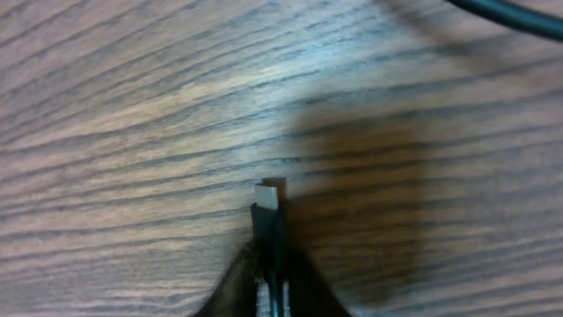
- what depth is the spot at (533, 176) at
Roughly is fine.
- 3 inches
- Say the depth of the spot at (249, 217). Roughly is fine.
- 4 inches
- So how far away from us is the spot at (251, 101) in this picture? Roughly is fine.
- 4 inches
